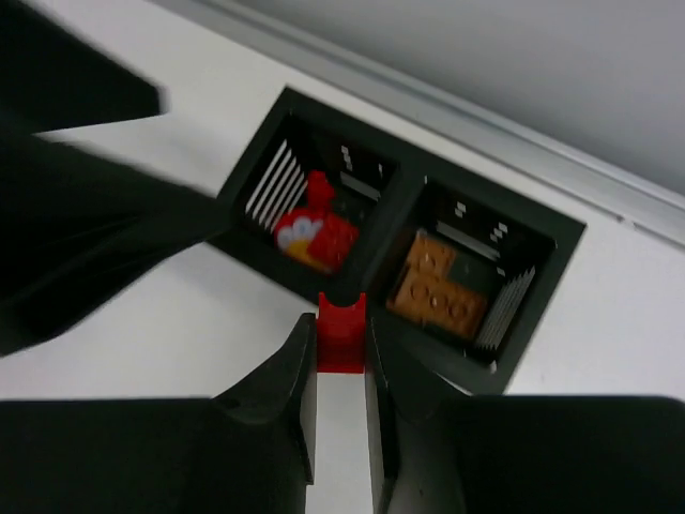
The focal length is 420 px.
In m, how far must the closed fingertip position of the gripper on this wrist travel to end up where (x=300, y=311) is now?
0.211

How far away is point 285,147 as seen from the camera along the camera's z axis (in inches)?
10.44

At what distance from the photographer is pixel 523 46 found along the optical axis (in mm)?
323

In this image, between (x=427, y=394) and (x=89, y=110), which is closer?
(x=427, y=394)

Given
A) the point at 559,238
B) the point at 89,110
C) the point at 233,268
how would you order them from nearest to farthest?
the point at 89,110, the point at 559,238, the point at 233,268

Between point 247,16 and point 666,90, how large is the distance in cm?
37.3

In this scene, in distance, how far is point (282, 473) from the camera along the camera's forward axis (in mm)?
56

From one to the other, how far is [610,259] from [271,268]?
0.276 m

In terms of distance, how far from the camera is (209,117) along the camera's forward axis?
1.318 feet

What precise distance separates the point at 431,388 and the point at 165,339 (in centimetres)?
33.2

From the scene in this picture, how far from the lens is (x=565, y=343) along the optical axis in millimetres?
328

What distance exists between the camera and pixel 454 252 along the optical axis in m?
0.323

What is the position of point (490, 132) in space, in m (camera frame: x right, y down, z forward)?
(0.130, -0.120, 0.388)

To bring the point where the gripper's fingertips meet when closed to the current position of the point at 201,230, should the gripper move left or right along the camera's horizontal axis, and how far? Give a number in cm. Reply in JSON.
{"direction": "left", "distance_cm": 5.2}

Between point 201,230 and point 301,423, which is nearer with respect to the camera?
point 301,423

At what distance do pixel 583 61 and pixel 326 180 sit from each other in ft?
0.687

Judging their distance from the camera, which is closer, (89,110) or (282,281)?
(89,110)

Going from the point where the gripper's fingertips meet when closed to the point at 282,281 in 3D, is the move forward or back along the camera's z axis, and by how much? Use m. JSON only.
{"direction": "forward", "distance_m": 0.080}

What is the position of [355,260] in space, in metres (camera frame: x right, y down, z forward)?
(0.003, -0.001, 0.226)

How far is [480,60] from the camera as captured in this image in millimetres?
358

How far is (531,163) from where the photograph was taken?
1.229 feet

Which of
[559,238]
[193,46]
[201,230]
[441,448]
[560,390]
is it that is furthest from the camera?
[193,46]

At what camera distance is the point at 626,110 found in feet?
1.061

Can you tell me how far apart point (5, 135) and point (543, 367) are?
0.344 metres

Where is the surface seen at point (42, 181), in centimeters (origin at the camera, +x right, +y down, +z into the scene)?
(-7.6, -2.0, 10.2)

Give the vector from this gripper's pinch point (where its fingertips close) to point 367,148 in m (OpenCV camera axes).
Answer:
(0.013, -0.086, 0.089)

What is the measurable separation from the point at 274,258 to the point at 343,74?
25.5 cm
